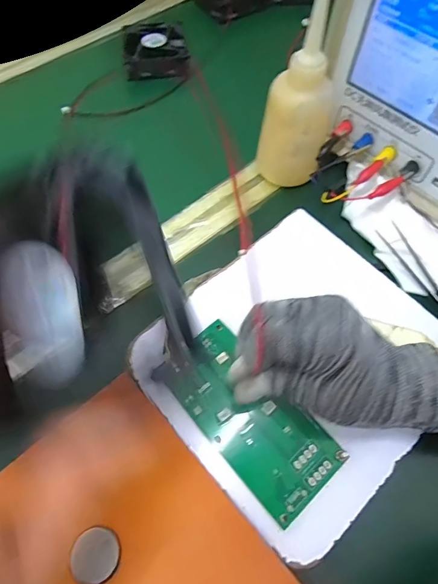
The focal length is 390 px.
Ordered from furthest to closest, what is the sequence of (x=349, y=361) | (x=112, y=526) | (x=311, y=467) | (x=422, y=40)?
1. (x=422, y=40)
2. (x=311, y=467)
3. (x=112, y=526)
4. (x=349, y=361)

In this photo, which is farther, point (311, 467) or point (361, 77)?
point (361, 77)

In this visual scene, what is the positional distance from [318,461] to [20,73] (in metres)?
0.563

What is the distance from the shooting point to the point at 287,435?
268mm

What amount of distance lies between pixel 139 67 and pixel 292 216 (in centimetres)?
28.9

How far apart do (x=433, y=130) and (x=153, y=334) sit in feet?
0.938

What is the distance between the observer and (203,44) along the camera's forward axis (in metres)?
0.530

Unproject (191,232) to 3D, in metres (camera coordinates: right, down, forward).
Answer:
(-0.026, -0.057, 0.370)

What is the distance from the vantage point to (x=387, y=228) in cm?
35.5

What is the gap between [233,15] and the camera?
535 millimetres

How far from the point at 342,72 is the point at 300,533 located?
37.0cm

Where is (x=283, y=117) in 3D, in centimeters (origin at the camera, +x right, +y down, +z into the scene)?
(5.7, -15.3, 33.9)

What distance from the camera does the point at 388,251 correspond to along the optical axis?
0.349 meters

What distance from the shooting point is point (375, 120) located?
35.3cm

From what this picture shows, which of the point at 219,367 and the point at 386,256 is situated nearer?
the point at 219,367

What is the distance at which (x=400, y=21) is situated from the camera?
29.0cm

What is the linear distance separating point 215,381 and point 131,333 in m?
0.088

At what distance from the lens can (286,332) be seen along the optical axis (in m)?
0.225

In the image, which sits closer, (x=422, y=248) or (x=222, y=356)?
(x=222, y=356)

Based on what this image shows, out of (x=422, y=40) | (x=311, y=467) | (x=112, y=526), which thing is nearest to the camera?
(x=112, y=526)

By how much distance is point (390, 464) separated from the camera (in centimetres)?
26.5

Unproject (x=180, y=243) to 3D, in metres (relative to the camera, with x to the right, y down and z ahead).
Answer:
(-0.037, -0.046, 0.364)

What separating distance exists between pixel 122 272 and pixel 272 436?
0.187m
